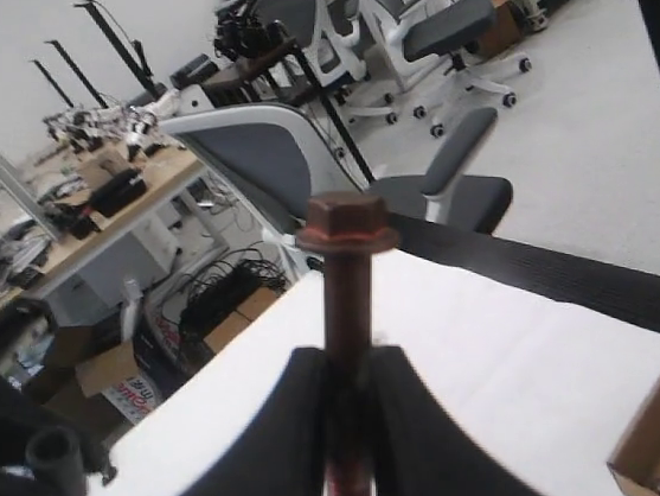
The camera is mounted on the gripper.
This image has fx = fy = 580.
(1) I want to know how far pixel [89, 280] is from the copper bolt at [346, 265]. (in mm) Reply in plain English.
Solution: The copper bolt at [346, 265] lies at a distance from pixel [89, 280] of about 3197 mm.
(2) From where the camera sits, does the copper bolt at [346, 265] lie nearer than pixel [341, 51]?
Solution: Yes.
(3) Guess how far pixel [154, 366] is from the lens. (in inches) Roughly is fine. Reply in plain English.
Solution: From the viewpoint of this photo, pixel [154, 366] is 83 in away.
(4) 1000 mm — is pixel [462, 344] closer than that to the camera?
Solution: Yes.
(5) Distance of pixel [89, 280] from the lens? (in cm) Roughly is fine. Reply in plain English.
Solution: The estimated depth of pixel [89, 280] from the camera is 305 cm.
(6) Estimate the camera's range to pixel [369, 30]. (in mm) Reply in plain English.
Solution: The distance between the lens and pixel [369, 30] is 3316 mm.
